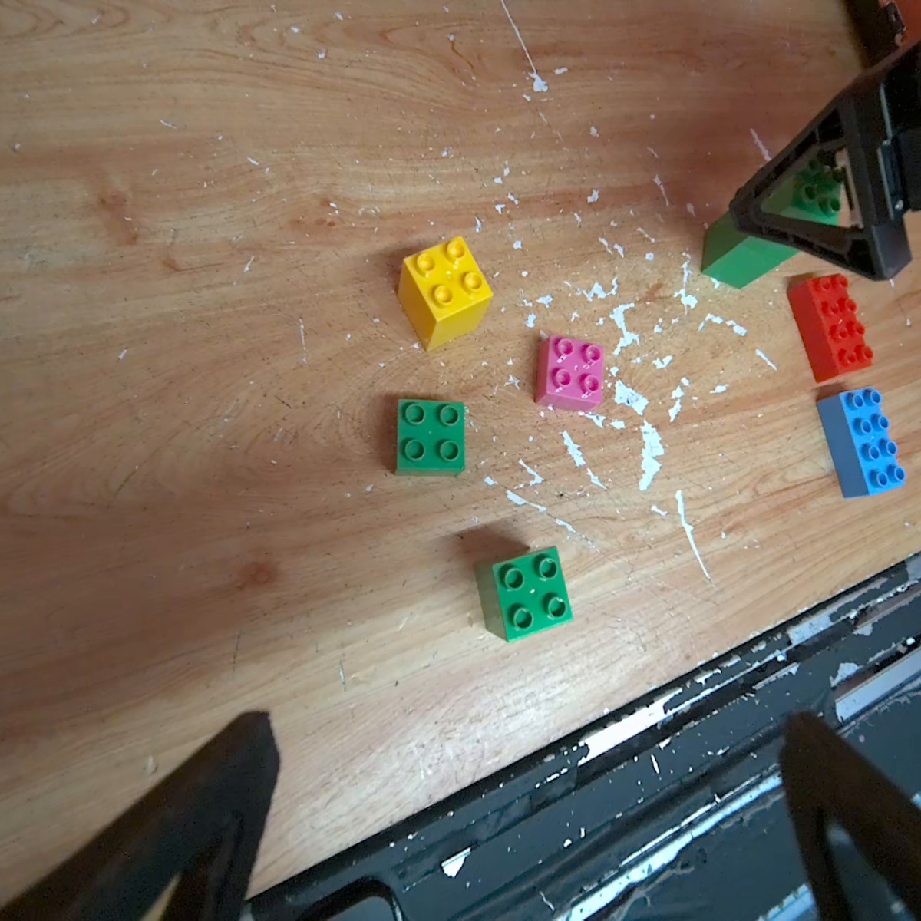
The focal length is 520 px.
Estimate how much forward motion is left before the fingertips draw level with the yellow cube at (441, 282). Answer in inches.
around 7.2 in
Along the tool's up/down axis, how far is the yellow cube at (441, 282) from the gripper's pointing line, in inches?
up by 1.7 in
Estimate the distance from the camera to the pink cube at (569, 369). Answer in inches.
around 10.8 in
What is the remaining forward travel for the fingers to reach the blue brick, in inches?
around 9.2 in
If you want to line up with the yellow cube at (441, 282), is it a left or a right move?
left
